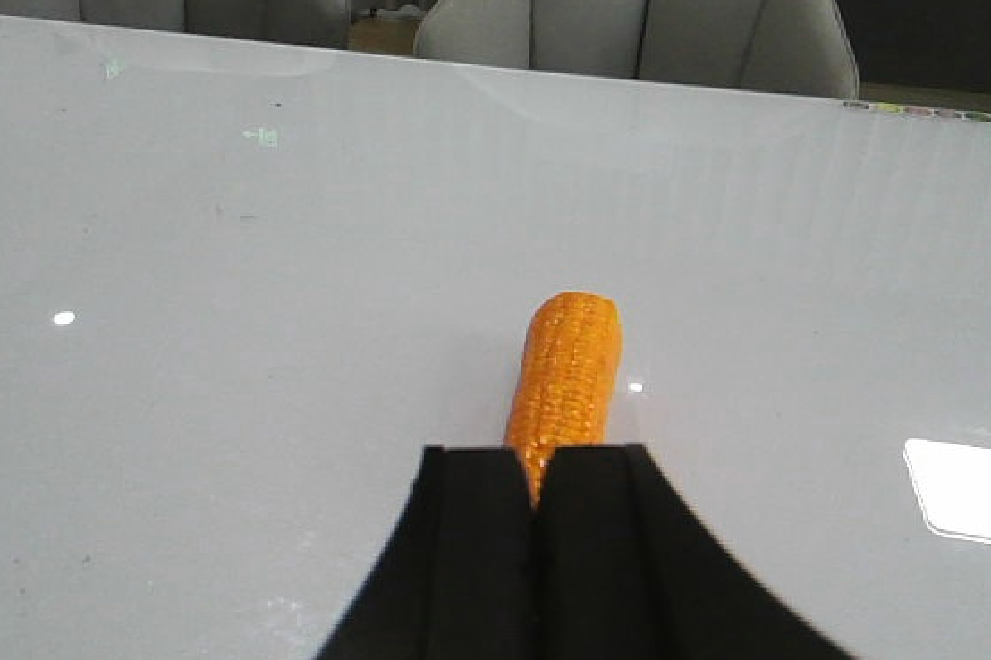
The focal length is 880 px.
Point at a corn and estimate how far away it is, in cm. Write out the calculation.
Position in the image: (571, 353)
Opposite edges: (518, 389), (607, 407)
Apparent size = √((607 − 518)² + (407 − 389)²) = 91 px
True size ≈ 3.8 cm
Distance = focal length × true size ÷ apparent size = 880 × 3.8 ÷ 91 = 36.7 cm
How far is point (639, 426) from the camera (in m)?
0.406
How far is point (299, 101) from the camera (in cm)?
77.7
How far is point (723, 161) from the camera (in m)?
0.714
